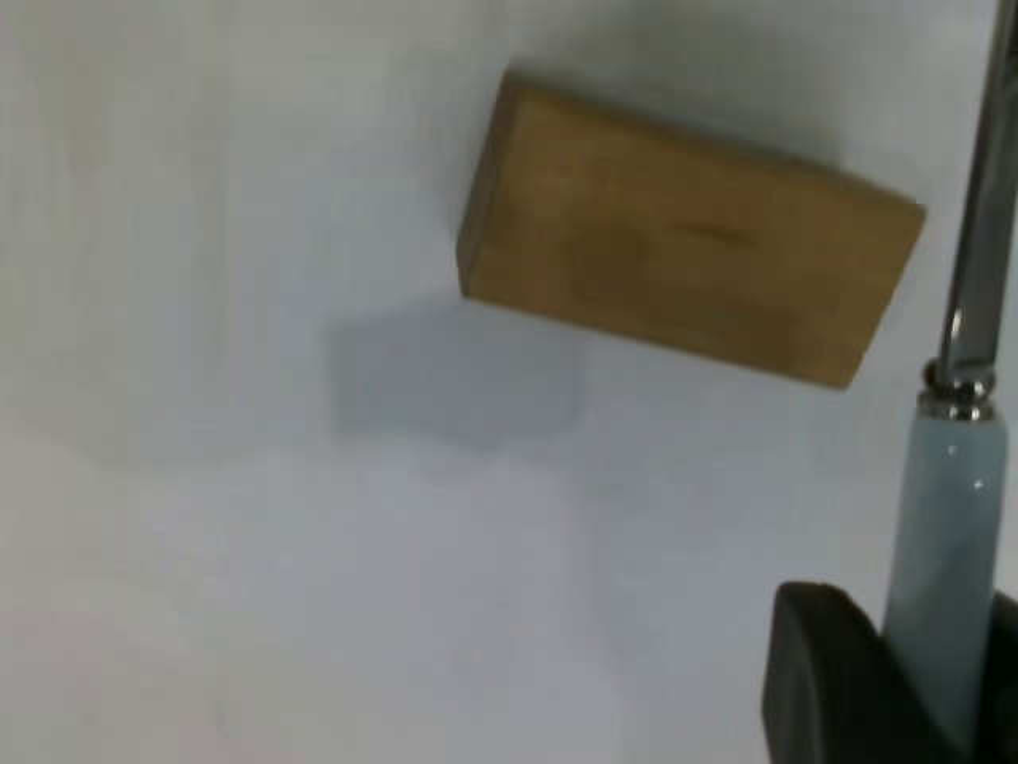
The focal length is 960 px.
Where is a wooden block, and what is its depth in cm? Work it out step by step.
Location: (621, 223)
Edge pixels: (476, 182), (884, 305)
Apparent size = √((884 - 476)² + (305 - 182)²) = 426 px
Physical size ≈ 6.7 cm
Depth = focal length × physical size / apparent size = 960 × 6.7 / 426 = 15.1 cm
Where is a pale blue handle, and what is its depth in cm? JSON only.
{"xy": [948, 524], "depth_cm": 10.9}
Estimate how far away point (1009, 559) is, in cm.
21.4
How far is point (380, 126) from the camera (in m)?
0.163
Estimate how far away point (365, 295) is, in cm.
17.4
